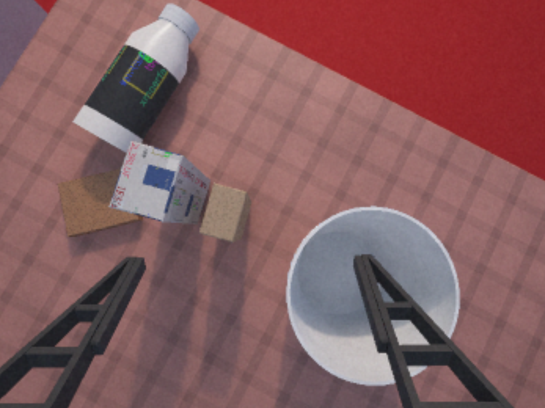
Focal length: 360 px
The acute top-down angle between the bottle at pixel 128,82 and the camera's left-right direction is 60°.
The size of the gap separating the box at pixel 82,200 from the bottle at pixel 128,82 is 10 millimetres.
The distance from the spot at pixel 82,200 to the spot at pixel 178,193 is 120 millimetres.
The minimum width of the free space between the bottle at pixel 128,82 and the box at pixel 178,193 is 30 millimetres.
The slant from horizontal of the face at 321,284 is 0°.
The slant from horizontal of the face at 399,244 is 82°.
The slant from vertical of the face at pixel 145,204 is 90°.
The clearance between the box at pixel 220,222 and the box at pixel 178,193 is 17 millimetres.
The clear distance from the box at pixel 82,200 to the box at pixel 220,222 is 61 millimetres.
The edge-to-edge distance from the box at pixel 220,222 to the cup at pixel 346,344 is 37 millimetres.
